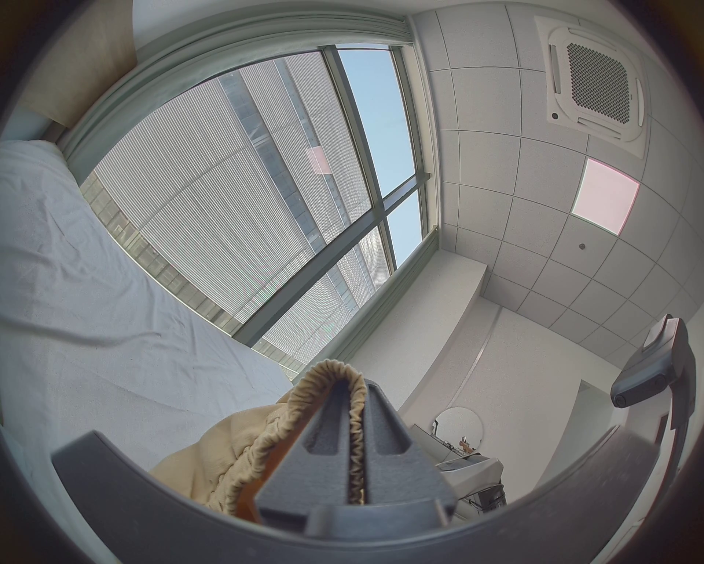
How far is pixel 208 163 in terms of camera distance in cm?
75.1

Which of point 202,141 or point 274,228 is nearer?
point 202,141

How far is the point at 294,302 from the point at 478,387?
253.5 centimetres

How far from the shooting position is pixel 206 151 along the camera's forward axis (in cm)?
71.4

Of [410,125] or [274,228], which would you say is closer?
[274,228]

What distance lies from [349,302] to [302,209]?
1.050m

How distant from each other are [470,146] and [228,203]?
2.130 meters

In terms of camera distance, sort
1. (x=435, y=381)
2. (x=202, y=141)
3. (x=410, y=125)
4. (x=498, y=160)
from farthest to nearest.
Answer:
1. (x=435, y=381)
2. (x=410, y=125)
3. (x=498, y=160)
4. (x=202, y=141)

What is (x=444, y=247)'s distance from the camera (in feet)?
8.710

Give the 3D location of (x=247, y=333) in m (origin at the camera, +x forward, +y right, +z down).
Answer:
(1.235, -0.748, 0.368)

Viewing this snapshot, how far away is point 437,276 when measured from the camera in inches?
97.05

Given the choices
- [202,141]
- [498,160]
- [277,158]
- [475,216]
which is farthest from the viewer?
[475,216]

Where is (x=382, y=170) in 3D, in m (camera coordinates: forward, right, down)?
(1.699, 0.311, -1.106)

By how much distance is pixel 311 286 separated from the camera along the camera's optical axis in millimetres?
1529

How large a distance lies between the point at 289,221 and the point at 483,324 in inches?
115.71

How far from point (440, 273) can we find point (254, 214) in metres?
2.332

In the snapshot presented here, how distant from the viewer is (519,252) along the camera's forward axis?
5.783ft

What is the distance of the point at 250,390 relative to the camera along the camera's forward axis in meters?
0.732

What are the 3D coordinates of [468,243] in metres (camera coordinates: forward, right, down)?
(2.295, 1.576, -0.532)

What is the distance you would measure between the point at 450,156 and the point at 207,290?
8.121 ft

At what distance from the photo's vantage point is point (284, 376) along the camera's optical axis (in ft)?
4.210

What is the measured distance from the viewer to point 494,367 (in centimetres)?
210.2
